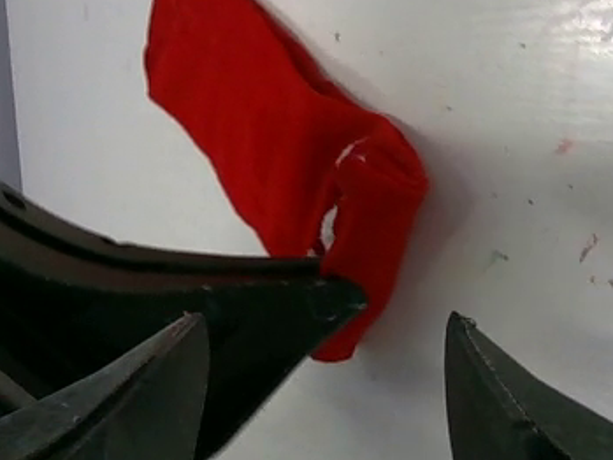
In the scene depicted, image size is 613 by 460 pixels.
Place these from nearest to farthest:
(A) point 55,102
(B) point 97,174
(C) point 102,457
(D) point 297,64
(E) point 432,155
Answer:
(C) point 102,457, (E) point 432,155, (D) point 297,64, (B) point 97,174, (A) point 55,102

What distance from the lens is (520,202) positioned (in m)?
0.191

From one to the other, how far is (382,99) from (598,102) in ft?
0.272

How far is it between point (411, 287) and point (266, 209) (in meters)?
0.075

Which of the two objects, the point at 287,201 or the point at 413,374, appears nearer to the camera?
the point at 413,374

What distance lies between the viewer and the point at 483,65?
0.647 feet

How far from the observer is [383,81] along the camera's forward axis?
0.767ft

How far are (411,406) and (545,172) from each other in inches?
3.96

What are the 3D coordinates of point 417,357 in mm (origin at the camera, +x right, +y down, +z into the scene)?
(38, 44, 235)

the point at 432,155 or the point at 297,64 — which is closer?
the point at 432,155

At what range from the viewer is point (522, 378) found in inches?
4.18

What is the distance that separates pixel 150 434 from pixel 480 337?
62mm

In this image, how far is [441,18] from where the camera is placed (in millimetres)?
209

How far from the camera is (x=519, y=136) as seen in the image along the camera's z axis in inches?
7.46

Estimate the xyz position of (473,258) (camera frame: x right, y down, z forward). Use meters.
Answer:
(0.051, 0.009, 0.209)

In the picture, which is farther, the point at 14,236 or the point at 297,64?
the point at 297,64

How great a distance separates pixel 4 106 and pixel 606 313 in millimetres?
659

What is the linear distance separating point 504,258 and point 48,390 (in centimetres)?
13.1

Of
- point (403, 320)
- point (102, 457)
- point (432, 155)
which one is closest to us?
point (102, 457)

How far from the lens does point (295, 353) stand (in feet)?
0.748

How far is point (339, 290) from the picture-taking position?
0.226m

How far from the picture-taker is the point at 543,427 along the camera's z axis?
86 mm

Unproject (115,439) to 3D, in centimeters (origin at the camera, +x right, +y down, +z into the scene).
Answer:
(-2.6, 2.8, 9.4)
